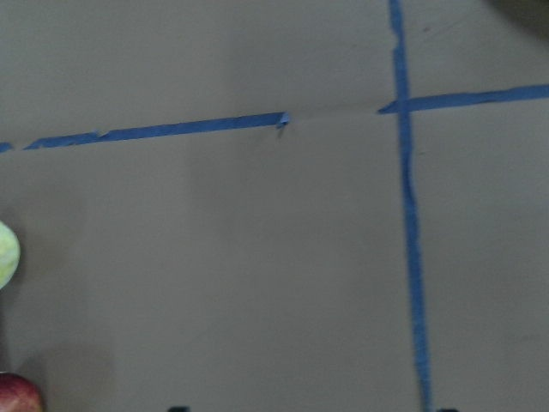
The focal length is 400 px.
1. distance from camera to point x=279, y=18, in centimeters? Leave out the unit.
32.5
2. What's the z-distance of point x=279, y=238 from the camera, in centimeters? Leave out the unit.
31.2
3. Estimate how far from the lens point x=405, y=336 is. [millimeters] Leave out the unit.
285
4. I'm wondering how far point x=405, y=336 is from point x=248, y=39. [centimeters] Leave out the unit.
26.4
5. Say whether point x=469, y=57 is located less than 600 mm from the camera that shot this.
yes
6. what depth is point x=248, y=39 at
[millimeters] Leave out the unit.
330
